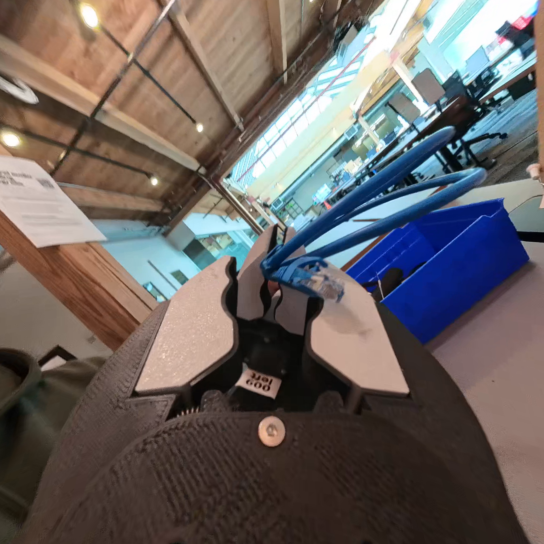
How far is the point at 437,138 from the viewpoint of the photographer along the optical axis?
0.281 feet

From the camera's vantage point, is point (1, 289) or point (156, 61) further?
point (1, 289)

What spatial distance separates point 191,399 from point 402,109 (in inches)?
121.75

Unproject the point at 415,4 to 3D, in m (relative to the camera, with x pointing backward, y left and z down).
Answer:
(-4.273, -2.682, -5.016)

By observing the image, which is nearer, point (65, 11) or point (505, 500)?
point (505, 500)

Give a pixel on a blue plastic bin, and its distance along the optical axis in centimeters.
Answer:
(459,279), 32.1 centimeters

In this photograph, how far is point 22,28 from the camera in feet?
5.761

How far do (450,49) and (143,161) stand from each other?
6022mm

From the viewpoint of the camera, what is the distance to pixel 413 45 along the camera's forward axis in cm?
465.7

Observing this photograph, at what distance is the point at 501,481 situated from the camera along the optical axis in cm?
4.6

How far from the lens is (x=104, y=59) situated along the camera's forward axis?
2.310 m

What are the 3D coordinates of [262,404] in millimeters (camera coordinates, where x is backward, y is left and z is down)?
(-195, 8, 113)

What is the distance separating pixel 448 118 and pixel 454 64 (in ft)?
9.929

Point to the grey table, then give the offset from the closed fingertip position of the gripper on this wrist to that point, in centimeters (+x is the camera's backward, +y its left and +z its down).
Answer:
[485, 382], offset (-10.1, -23.0, 12.7)

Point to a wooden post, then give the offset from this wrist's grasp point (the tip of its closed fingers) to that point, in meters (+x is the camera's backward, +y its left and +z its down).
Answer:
(88,279), offset (-0.672, 0.657, 0.036)

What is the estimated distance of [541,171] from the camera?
233 mm

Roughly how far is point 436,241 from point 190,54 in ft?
12.953

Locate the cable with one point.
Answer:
[353, 206]

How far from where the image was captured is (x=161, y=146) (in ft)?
11.503

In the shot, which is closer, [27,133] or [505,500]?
[505,500]

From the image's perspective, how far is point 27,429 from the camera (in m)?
0.256
